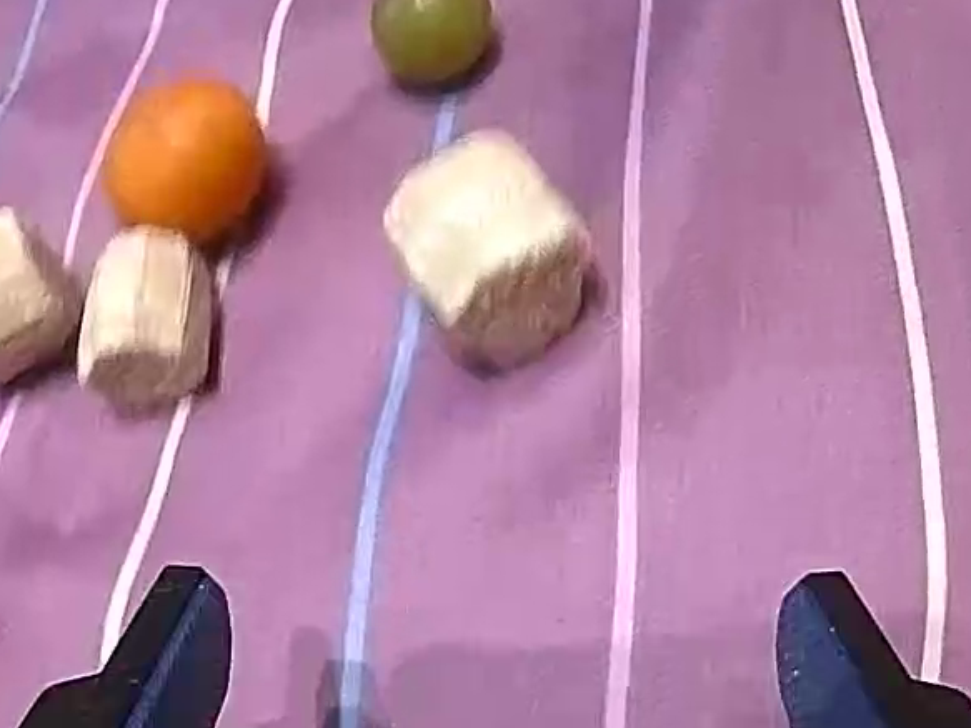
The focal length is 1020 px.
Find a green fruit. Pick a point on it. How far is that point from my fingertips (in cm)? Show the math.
Where the fingertips would meet: at (504, 597), depth ≈ 12.9 cm
Green fruit: at (435, 20), depth ≈ 20.1 cm
Forward = object depth − fingertip depth = 20.1 − 12.9 = 7.2 cm
Right of the fingertips ≈ -1.3 cm
Down from the fingertips ≈ -9.6 cm
Distance = √(forward² + right² + down²) = √(7.2² + (-1.3)² + (-9.6)²) = 12.1 cm
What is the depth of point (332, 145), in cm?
21.1
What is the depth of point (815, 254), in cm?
17.3
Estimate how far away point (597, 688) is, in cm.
14.6
